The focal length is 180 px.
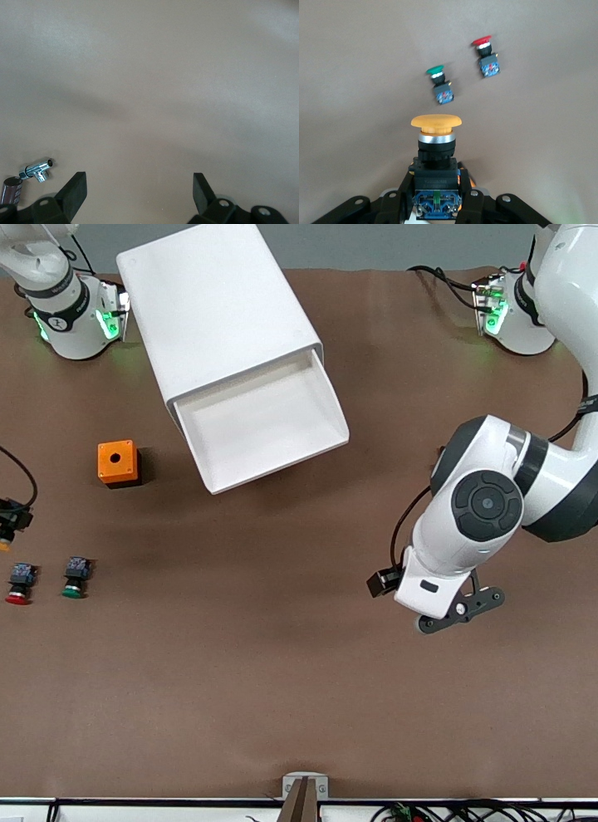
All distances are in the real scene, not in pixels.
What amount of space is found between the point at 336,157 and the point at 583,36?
0.634 meters

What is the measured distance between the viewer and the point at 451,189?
135 mm

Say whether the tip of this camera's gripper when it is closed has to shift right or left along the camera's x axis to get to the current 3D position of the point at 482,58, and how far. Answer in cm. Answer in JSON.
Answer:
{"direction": "right", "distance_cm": 7.8}

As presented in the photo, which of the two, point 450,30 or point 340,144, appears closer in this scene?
point 450,30

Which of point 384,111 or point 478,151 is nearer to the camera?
point 384,111

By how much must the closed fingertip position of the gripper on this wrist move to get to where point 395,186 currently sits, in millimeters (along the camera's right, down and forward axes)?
(-133, 136, 314)

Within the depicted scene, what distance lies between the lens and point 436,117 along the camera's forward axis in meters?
0.147

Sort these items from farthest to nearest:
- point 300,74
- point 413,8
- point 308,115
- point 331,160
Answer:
point 331,160, point 308,115, point 300,74, point 413,8

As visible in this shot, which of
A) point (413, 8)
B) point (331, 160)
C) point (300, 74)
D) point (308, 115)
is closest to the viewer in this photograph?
point (413, 8)

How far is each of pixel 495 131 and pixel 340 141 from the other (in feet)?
1.236

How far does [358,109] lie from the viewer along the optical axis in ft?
1.357

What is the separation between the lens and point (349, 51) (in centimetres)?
37.6

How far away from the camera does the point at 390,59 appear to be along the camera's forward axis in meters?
0.383

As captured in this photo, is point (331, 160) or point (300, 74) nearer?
point (300, 74)

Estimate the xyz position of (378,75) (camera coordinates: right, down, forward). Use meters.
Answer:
(-0.154, -0.081, 0.393)

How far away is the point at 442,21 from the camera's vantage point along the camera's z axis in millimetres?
364

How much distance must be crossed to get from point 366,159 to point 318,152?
0.381 ft

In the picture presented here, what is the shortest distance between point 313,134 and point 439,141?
0.433 m

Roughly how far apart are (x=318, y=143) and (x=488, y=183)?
43.9 cm

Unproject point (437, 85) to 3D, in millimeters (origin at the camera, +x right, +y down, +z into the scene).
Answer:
(-26, -59, 385)

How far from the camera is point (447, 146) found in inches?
5.39

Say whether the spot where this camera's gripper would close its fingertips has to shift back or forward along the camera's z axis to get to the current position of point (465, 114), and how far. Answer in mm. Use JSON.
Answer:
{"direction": "forward", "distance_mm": 261}

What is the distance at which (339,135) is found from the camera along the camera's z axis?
43.1 cm

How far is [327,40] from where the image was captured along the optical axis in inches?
14.51

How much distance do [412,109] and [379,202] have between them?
0.309 meters

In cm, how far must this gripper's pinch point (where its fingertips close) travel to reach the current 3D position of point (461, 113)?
26.9

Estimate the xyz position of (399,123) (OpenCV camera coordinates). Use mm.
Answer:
(-117, 24, 426)
